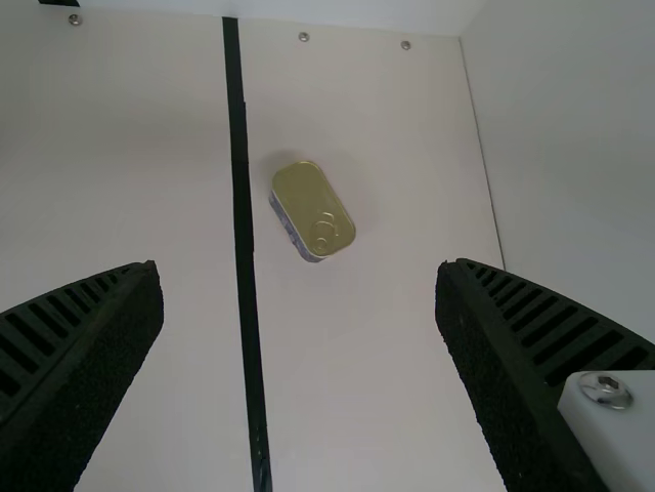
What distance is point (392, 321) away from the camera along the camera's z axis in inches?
17.51

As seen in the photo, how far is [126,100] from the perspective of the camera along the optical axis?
434 millimetres

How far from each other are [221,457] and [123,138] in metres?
0.336

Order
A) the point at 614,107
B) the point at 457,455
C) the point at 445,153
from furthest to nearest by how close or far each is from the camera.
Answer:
the point at 445,153
the point at 457,455
the point at 614,107

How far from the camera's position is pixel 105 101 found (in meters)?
0.428

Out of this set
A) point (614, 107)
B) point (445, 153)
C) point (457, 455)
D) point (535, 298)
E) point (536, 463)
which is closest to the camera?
point (536, 463)

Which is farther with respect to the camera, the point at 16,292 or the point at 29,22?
the point at 29,22

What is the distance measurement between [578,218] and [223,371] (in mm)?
381

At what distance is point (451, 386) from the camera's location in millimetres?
442

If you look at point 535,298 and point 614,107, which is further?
point 614,107

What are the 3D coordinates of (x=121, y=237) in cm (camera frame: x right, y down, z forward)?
(-20.7, -0.8, 40.0)

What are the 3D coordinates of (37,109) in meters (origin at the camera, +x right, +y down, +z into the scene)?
(-0.300, -0.140, 0.410)

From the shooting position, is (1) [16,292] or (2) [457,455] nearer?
(1) [16,292]

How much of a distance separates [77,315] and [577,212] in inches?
17.16

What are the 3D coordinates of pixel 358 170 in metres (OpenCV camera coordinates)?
(0.036, -0.089, 0.478)

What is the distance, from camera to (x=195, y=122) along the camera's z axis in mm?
446

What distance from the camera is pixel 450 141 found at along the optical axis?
1.705 ft

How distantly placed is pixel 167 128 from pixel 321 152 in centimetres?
17.3

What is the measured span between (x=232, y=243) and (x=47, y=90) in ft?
0.825

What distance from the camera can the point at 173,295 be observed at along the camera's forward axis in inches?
15.68

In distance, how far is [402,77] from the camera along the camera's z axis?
0.526 metres

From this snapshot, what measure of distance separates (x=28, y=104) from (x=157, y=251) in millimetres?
204

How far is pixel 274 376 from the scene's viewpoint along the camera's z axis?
40.2 cm
